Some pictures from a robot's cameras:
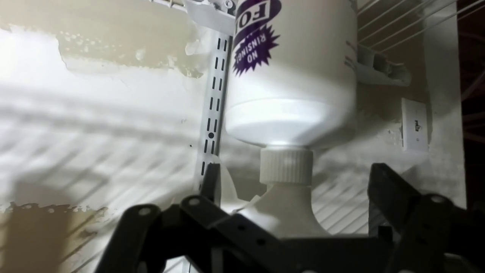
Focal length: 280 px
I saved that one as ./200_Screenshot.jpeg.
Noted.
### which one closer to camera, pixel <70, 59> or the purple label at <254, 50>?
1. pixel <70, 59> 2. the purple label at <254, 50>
2

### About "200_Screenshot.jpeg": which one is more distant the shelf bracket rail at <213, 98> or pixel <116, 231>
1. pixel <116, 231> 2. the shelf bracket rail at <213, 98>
2

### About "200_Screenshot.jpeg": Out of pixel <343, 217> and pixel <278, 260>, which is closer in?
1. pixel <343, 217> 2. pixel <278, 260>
2

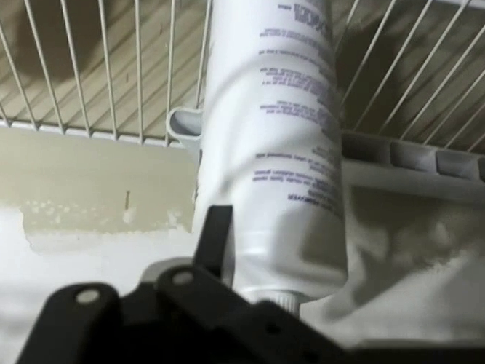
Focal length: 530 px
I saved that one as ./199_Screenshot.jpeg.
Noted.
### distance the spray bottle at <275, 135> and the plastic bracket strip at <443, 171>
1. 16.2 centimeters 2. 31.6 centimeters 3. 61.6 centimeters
2

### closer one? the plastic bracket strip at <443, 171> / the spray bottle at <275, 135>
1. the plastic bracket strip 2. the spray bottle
2

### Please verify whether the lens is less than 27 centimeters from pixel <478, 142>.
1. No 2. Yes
1

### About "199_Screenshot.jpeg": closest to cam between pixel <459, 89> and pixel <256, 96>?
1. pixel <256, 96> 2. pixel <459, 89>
1

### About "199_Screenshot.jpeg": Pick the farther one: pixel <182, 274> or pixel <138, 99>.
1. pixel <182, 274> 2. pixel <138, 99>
2

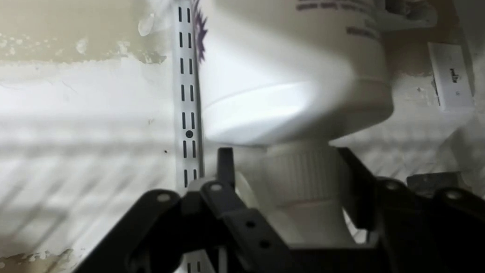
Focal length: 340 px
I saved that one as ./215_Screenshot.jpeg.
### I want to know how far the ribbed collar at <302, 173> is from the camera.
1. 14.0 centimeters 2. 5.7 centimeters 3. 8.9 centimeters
1

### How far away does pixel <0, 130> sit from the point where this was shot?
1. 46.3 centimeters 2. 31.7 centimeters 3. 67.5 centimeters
2

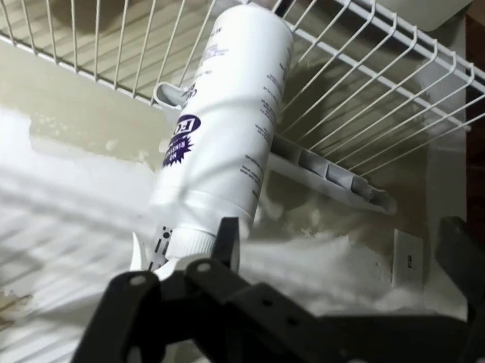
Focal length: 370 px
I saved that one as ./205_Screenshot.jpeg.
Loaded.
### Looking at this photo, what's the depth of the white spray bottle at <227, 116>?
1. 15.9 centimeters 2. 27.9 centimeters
2

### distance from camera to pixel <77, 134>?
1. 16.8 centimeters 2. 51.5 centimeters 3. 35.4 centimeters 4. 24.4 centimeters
2

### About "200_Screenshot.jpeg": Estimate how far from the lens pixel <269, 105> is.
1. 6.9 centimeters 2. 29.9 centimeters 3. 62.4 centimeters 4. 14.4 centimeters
4

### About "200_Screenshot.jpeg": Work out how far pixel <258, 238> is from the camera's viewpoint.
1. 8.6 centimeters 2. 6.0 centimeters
1

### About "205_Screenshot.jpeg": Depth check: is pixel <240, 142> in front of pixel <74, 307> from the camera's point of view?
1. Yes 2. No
1

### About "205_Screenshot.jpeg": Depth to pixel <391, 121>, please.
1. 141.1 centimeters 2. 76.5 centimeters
2

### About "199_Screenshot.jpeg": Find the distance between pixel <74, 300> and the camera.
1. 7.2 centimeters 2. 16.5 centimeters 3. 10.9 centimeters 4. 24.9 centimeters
3

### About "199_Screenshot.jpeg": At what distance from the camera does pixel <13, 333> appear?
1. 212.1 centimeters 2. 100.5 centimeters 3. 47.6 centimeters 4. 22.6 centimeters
3

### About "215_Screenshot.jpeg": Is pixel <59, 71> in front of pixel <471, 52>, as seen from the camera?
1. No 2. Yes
2

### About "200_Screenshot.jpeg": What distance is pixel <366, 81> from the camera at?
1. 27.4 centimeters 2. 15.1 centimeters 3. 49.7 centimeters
3

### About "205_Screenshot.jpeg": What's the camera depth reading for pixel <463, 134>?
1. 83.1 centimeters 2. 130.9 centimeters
1

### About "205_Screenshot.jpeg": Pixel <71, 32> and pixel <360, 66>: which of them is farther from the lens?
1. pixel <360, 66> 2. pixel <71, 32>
2

